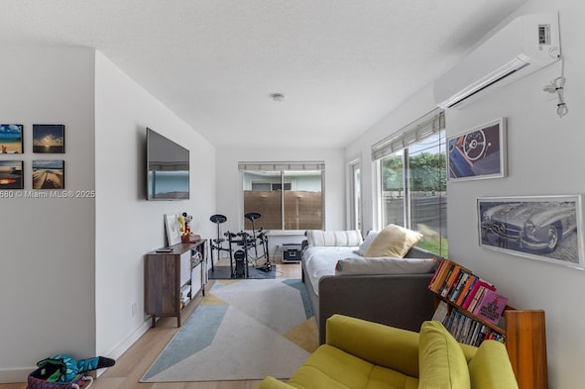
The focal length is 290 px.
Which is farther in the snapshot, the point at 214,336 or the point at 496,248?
the point at 214,336

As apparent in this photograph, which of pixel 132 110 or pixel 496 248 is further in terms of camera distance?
pixel 132 110

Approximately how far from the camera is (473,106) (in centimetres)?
217

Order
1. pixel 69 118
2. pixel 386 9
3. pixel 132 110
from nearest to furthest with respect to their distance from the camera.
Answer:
pixel 386 9, pixel 69 118, pixel 132 110

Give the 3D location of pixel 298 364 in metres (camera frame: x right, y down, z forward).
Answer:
(0.05, 1.35, 2.25)

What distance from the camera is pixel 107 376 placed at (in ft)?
6.84

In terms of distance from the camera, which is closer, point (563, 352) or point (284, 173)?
point (563, 352)

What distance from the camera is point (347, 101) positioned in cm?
333

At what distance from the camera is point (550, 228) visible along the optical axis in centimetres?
151

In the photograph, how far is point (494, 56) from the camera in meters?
1.70

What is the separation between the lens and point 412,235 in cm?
308

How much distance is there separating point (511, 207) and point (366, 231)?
9.87ft

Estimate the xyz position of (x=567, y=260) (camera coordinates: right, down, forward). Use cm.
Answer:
(134, 33, 143)

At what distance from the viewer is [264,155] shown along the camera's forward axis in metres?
6.35

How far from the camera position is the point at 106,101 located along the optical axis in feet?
7.45

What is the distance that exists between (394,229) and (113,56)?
10.2 feet

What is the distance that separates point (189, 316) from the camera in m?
3.19

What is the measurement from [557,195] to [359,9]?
1.48 m

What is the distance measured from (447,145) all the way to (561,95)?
3.21 ft

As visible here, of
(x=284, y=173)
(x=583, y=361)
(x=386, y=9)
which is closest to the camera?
(x=583, y=361)

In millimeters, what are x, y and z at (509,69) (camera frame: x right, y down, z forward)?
(1230, -710, 1656)

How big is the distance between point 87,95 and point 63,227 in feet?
3.31

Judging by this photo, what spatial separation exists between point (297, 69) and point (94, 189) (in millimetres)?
1894
